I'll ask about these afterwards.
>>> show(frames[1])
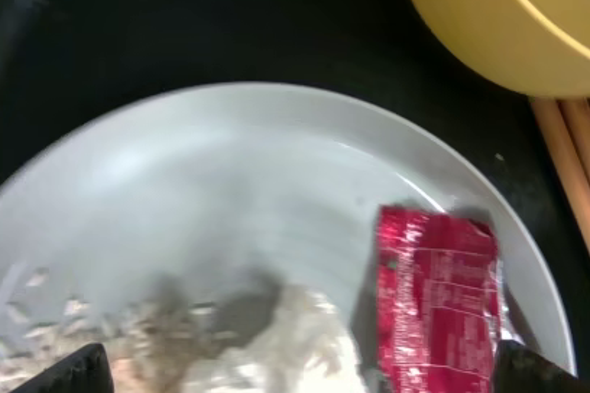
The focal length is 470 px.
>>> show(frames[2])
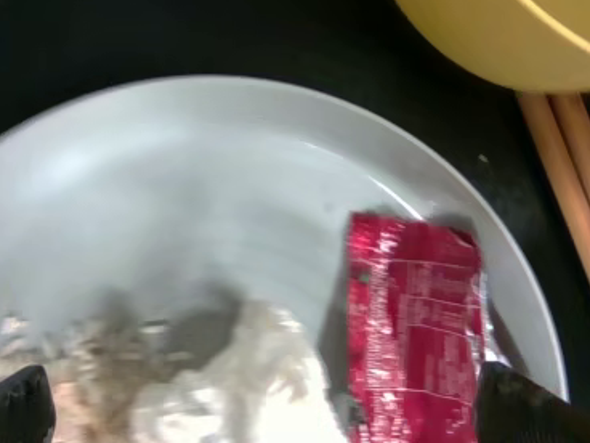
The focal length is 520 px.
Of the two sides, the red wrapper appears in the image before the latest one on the right.
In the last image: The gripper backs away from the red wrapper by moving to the left.
